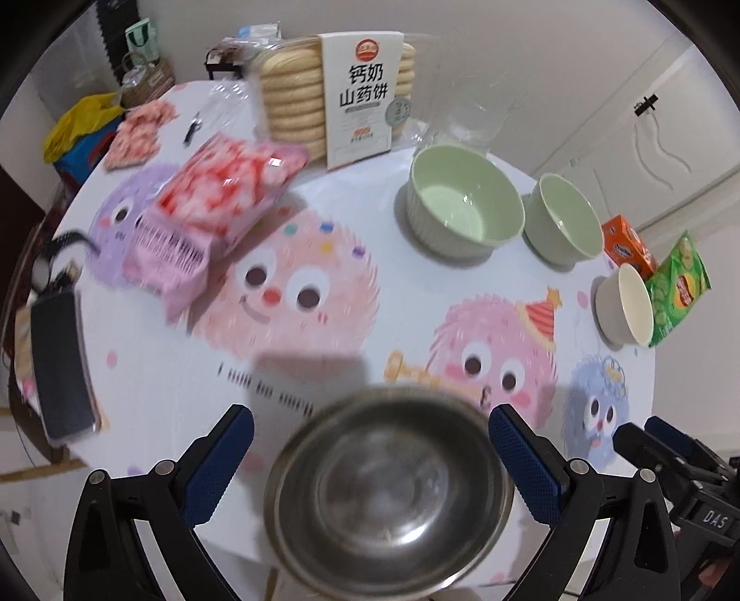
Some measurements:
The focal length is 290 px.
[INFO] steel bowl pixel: <389, 490>
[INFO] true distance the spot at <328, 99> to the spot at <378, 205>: 119 millimetres
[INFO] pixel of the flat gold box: Not visible
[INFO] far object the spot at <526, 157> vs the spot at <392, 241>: The spot at <526, 157>
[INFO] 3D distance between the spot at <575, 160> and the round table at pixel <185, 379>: 2242 millimetres
